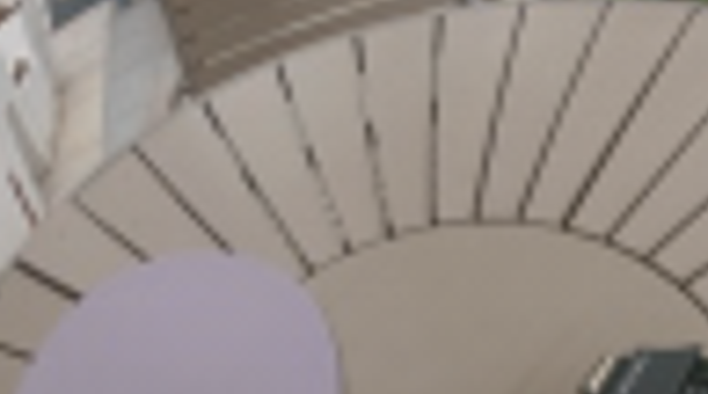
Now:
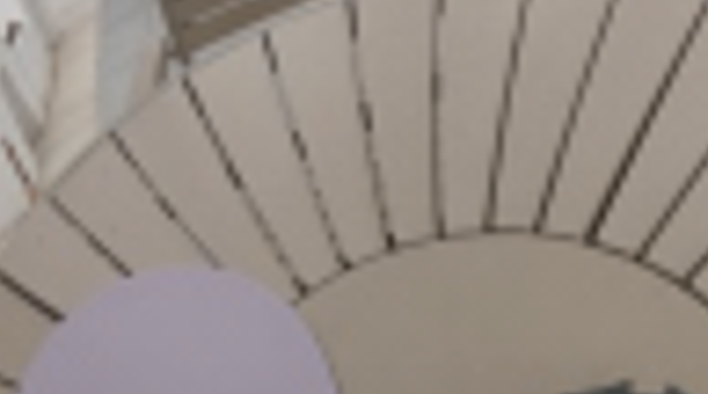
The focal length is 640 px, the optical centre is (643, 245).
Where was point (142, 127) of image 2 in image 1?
[161, 141]
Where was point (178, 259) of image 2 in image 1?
[195, 246]
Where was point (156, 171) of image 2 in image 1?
[176, 176]
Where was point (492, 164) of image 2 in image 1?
[482, 167]
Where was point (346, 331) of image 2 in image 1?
[346, 302]
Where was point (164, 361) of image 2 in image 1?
[177, 328]
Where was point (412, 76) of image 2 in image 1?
[412, 98]
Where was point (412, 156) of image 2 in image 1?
[411, 162]
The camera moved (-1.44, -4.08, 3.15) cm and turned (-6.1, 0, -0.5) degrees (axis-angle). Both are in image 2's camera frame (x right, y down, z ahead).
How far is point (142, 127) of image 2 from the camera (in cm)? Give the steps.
In image 1: (161, 141)
Lens distortion: too large to triangulate
Depth by eye ≈ 34.4 cm
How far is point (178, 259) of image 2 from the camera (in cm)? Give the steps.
In image 1: (195, 246)
Lens distortion: too large to triangulate
Depth by eye ≈ 27.1 cm
